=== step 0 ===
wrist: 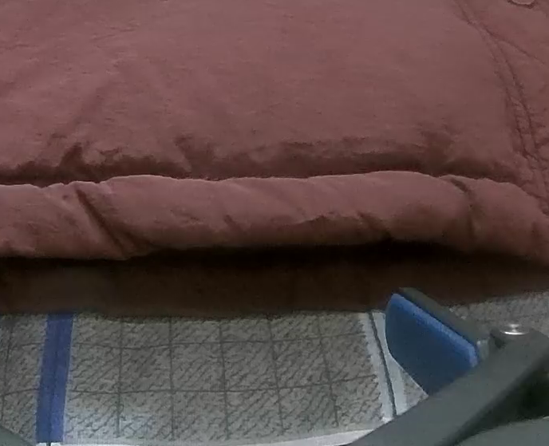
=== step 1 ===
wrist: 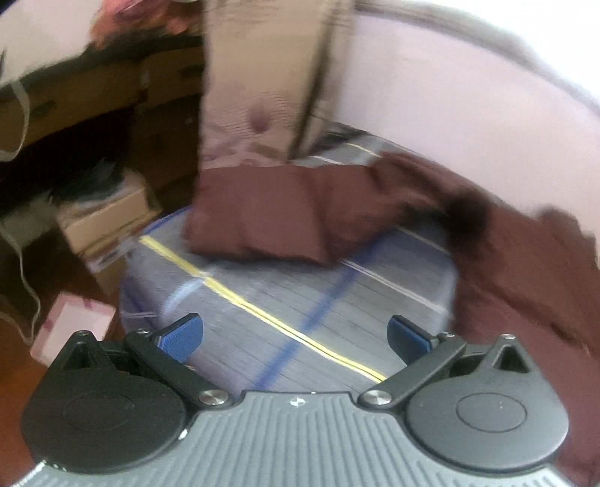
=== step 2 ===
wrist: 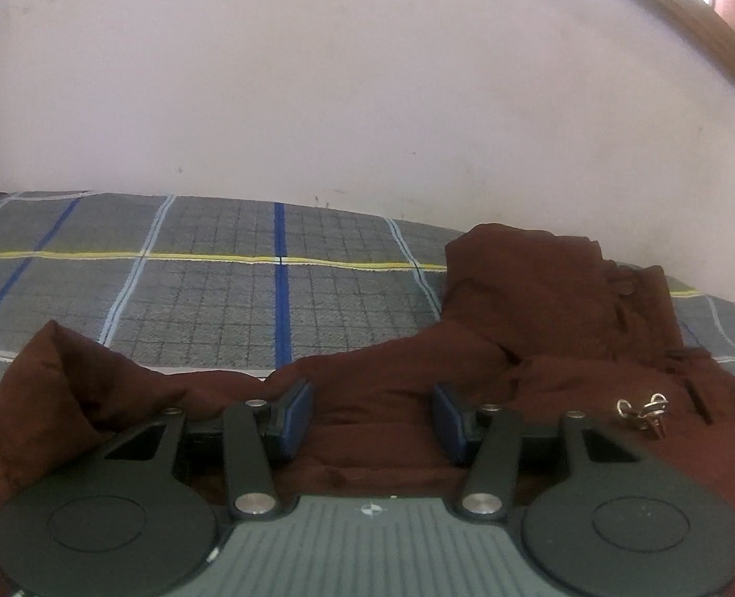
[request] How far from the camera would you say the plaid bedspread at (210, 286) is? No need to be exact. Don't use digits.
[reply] twenty-four centimetres
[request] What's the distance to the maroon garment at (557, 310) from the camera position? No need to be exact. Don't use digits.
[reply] twenty centimetres
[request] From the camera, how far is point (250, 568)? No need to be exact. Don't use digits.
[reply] four centimetres
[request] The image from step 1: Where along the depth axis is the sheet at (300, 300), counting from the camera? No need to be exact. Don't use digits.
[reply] twenty-six centimetres
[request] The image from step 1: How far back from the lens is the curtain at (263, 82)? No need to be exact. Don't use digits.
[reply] fifty-two centimetres
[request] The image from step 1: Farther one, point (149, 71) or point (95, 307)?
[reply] point (95, 307)
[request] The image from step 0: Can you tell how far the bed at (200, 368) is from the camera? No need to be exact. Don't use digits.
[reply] nineteen centimetres
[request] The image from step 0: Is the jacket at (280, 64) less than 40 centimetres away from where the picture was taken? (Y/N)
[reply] Y
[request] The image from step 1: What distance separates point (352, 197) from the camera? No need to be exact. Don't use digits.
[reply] thirty-four centimetres
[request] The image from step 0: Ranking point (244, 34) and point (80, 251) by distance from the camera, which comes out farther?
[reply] point (244, 34)
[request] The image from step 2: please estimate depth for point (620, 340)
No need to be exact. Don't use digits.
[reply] twenty centimetres
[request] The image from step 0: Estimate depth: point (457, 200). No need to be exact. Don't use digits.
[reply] eighteen centimetres
